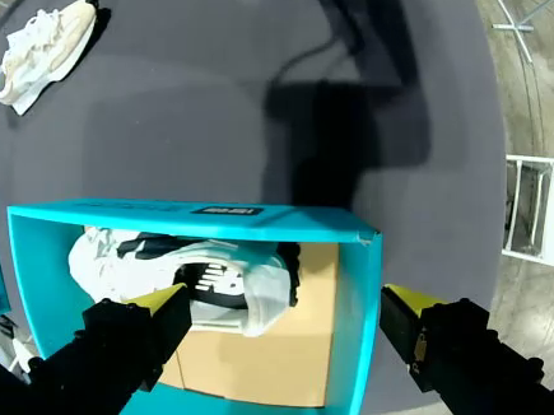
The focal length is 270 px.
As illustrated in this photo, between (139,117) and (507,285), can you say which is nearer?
(139,117)

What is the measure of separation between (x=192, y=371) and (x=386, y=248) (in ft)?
1.032

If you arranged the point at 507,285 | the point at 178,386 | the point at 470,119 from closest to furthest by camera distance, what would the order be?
the point at 470,119
the point at 178,386
the point at 507,285

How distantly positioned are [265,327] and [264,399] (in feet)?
0.763

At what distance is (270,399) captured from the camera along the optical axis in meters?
0.316

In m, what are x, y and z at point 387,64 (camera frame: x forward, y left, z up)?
(0.269, -0.132, 0.169)

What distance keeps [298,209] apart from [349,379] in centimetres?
16.7

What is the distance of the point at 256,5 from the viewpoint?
0.908ft

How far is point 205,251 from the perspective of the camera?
21.9cm

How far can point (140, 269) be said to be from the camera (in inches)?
8.67

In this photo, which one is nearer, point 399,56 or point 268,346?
point 399,56

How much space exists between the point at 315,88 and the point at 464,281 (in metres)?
0.311

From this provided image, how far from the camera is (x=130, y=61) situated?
0.987 ft

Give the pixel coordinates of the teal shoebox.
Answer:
[186, 215]

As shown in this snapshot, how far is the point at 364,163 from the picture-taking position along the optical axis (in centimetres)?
28.4

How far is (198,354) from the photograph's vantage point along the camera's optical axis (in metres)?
0.322

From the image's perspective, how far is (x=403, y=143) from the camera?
27.7 cm

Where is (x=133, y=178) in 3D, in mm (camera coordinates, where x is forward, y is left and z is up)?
(314, 187, 34)
